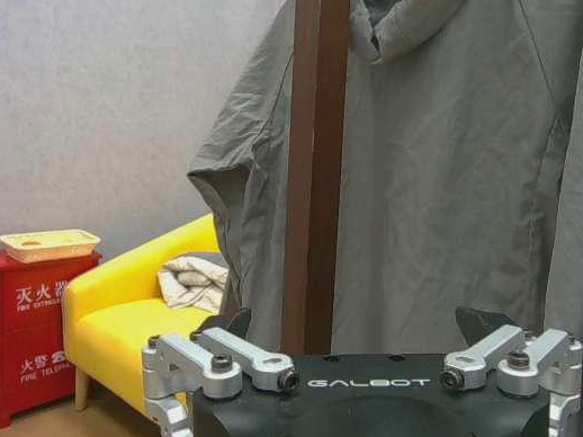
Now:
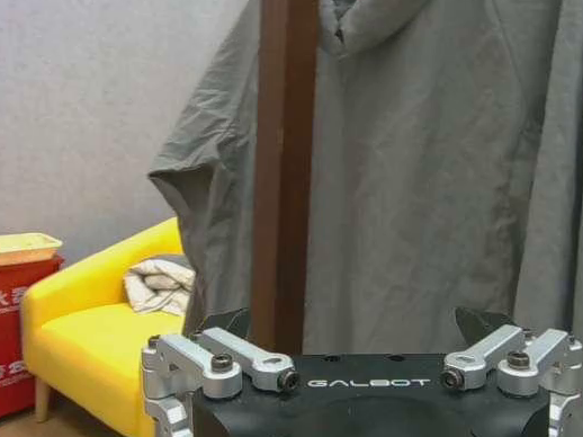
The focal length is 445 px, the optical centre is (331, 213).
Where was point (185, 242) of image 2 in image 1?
[220, 239]
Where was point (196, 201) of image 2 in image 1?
[232, 199]
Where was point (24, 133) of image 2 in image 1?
[65, 134]
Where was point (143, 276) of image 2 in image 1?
[176, 272]
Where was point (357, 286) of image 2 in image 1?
[389, 279]
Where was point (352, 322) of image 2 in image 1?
[384, 313]
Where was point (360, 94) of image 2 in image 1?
[393, 96]
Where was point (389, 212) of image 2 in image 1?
[421, 208]
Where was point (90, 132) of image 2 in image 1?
[126, 133]
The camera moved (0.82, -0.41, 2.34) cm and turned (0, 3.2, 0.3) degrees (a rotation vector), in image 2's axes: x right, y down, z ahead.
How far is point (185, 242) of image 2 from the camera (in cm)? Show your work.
Match in image 1: (220, 239)
Lens distortion: small
Corrected for the turn = (220, 239) rotated by (0, -3.2, -0.3) degrees = (193, 240)
Shift in x = 193 - 185 = 8 px, too small to triangulate
Depth by eye ≈ 55.6 cm
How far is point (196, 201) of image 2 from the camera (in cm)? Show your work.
Match in image 1: (232, 199)
Lens distortion: small
Corrected for the turn = (232, 199) rotated by (0, -3.2, -0.3) degrees = (205, 199)
Shift in x = 205 - 196 = 9 px, too small to triangulate
Depth by eye ≈ 54.1 cm
